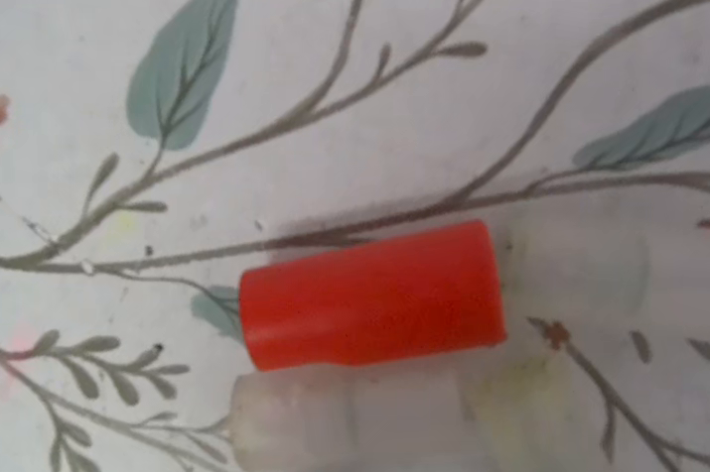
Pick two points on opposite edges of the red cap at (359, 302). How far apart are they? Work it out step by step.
Real size ~ 3.8 cm
Edge pixels: (241, 322), (498, 280)
Size in pixels = sqrt((498 - 241)**2 + (322 - 280)**2) = 260 px
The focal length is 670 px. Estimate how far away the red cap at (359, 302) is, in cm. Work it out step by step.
Depth = focal length * real size / size in pixels = 670 * 3.8 / 260 = 9.8 cm
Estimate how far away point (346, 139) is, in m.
0.109
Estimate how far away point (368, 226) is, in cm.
11.0
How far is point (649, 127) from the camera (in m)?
0.102
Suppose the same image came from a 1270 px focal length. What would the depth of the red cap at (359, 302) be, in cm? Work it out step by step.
Depth = focal length * real size / size in pixels = 1270 * 3.8 / 260 = 18.6 cm
